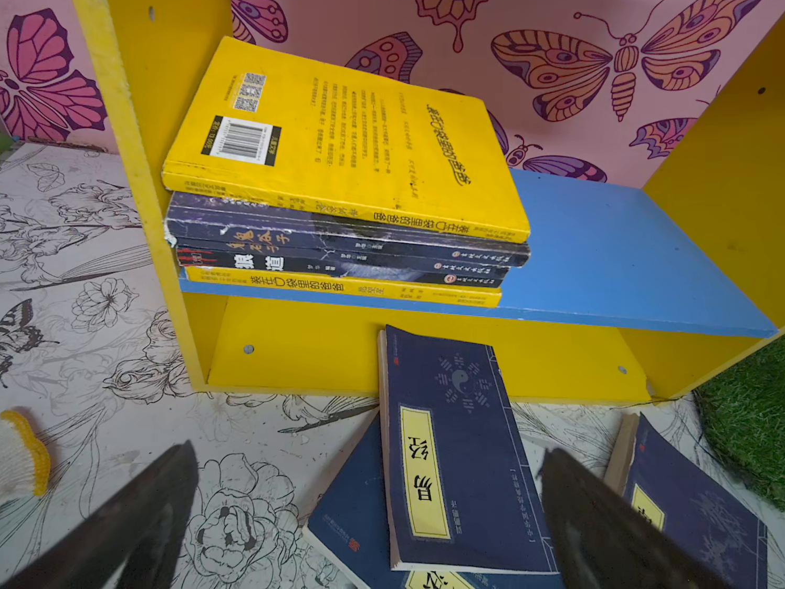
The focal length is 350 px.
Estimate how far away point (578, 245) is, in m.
0.334
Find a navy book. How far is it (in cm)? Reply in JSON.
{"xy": [461, 491], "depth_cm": 28.5}
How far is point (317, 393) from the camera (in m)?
0.338
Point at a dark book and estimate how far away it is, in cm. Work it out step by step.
Pixel: (198, 217)
Opposite edges: (166, 217), (479, 238)
Span in the image = √((479 − 166)² + (238 − 217)²) = 314 px
Real span ≈ 17.1 cm
Depth = focal length × real span / span in the image = 350 × 17.1 / 314 = 19.1 cm
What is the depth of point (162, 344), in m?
0.344
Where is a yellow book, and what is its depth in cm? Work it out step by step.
Pixel: (303, 134)
Opposite edges: (188, 111), (505, 162)
Span in the image = √((505 − 188)² + (162 − 111)²) = 321 px
Real span ≈ 20.4 cm
Depth = focal length × real span / span in the image = 350 × 20.4 / 321 = 22.2 cm
